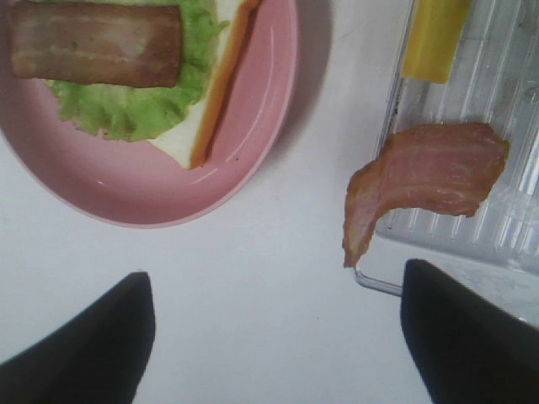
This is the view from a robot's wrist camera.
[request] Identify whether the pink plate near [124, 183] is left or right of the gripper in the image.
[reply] For the pink plate near [124, 183], it's left.
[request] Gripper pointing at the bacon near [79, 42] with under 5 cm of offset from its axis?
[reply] No
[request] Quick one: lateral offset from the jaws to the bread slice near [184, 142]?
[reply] Estimate: 4.6 cm to the left.
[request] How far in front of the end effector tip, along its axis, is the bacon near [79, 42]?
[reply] About 15.3 cm along the axis.
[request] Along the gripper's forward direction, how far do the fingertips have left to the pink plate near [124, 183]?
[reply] 16.1 cm ahead.
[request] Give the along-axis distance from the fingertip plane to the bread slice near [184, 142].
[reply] Approximately 13.5 cm.
